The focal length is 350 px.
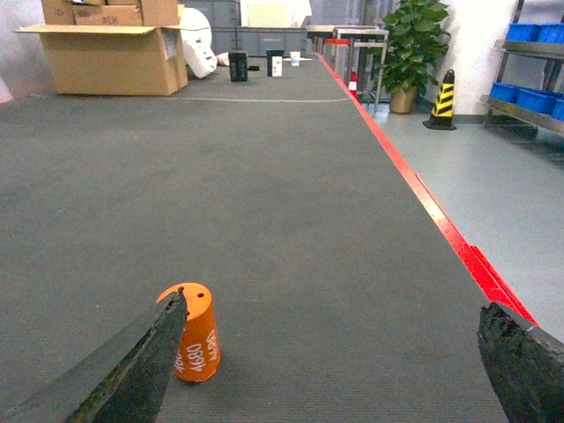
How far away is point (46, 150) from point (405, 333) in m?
0.91

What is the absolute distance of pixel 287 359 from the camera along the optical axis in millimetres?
336

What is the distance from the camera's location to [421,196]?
65.3 cm

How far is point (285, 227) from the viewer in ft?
1.78

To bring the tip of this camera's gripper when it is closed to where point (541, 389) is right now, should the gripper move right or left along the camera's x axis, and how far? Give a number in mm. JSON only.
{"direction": "right", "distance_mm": 44}

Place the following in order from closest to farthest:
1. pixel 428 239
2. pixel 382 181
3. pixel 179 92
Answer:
pixel 428 239, pixel 382 181, pixel 179 92

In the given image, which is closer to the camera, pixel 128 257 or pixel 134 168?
pixel 128 257

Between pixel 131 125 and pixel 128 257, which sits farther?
pixel 131 125

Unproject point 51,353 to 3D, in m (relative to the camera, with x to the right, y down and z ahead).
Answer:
(-0.227, 0.128, 0.337)

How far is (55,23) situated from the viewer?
4.371 feet

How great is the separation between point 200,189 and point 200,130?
1.323 feet

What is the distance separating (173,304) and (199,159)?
747mm

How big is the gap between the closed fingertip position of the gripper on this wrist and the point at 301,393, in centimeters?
24.2

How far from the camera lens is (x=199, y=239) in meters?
0.51

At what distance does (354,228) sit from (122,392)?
0.49m

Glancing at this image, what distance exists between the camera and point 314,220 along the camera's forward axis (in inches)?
22.29

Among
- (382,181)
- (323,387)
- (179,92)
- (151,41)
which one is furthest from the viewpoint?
(179,92)

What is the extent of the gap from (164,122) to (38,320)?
0.82m

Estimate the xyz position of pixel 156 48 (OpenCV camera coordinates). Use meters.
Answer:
(-0.498, -0.651, 1.323)

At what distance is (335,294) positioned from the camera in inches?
16.30

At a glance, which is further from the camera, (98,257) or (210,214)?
(210,214)

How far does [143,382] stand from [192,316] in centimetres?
20.3

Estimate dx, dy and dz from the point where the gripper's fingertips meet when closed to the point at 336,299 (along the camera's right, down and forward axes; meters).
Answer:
(0.047, 0.069, 0.307)

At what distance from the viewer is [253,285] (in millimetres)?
424

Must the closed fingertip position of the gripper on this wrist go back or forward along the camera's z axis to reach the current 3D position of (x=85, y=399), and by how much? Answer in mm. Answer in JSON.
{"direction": "back", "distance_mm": 37}

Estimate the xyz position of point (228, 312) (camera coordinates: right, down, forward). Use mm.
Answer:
(-65, 101, 386)

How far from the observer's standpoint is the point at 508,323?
0.271ft
